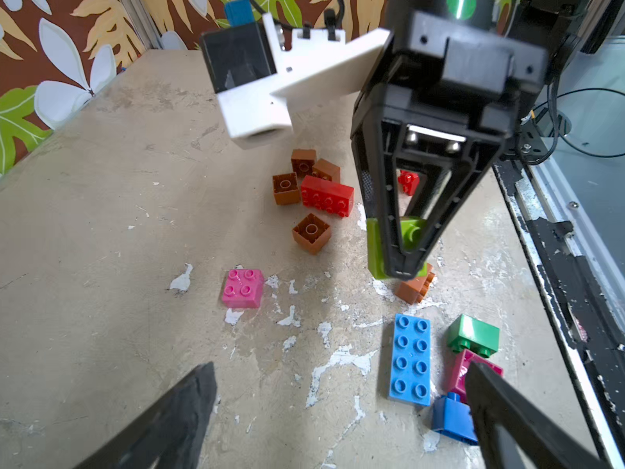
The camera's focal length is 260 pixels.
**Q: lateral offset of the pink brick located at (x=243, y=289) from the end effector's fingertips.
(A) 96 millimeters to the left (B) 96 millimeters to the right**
A

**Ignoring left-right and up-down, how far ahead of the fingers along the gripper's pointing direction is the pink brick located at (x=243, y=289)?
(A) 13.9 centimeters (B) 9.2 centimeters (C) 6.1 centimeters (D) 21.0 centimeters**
A

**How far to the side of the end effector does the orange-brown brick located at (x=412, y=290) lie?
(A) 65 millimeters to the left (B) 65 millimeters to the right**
B

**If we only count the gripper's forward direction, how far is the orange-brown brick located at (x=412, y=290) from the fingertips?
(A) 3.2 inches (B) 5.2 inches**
B

